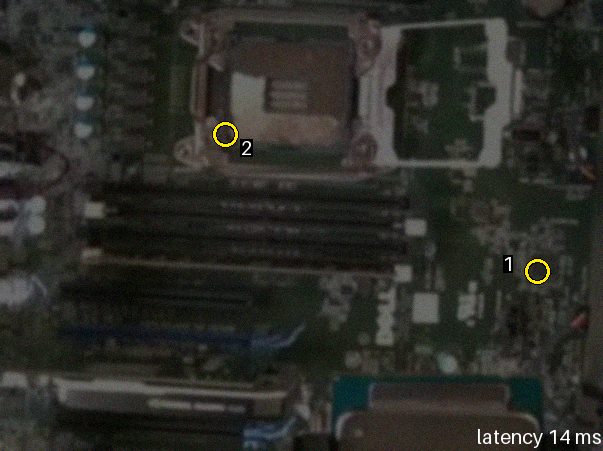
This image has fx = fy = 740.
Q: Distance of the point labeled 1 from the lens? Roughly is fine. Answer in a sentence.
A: The depth is 33 cm.
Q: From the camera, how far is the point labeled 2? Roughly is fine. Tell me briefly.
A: Roughly 34 cm.
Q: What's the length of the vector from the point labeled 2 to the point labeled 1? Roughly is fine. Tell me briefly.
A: Best guess: 16 cm.
